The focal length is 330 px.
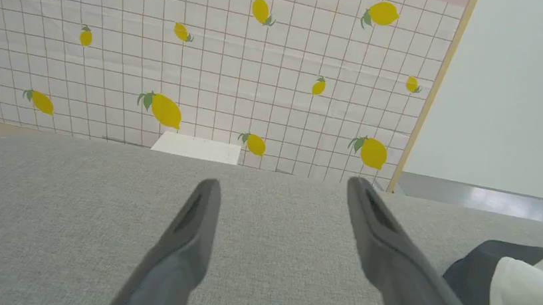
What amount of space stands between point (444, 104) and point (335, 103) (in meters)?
0.440

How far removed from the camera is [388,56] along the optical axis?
814mm

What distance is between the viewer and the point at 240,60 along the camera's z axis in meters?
0.825

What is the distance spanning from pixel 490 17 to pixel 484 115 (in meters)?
0.311

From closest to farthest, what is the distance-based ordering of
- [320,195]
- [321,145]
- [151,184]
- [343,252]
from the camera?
[343,252], [151,184], [320,195], [321,145]

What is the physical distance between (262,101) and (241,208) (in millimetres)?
582

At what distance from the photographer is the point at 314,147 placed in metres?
0.932

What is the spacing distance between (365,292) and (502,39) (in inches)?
41.23

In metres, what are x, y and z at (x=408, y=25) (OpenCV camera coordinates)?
(0.326, -0.304, 0.782)

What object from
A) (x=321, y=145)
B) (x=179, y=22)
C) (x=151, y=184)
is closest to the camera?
(x=151, y=184)

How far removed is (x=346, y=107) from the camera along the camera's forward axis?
2.875 ft

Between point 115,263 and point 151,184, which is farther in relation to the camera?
point 151,184

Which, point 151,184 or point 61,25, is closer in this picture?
point 151,184

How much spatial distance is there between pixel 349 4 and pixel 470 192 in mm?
878

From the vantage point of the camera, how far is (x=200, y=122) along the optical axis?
90.3 centimetres

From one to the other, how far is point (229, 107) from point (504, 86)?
874mm

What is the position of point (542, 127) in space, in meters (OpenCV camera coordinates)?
(0.927, -0.085, 1.092)

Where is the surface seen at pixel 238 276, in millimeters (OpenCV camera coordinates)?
(-25, 95, 243)

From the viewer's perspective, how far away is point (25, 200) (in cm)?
27.8

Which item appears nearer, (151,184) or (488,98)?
(151,184)

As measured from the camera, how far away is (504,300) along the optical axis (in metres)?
0.212

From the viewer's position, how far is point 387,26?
0.784m

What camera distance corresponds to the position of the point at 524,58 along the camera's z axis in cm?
99.1
